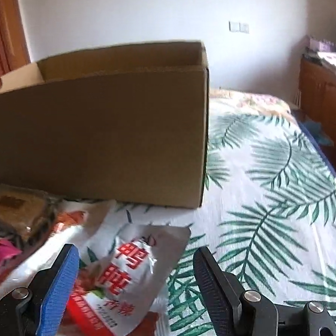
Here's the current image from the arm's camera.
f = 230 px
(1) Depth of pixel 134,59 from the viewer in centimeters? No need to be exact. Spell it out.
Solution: Thirty-four centimetres
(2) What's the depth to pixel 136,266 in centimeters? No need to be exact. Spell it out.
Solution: Thirteen centimetres
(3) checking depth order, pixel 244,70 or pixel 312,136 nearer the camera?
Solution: Pixel 312,136
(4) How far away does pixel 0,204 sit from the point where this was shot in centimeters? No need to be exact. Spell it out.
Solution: Nineteen centimetres
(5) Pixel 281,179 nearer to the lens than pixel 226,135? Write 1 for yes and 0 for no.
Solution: 1
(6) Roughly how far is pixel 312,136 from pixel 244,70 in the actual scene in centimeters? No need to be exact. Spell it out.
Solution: Eighty-two centimetres
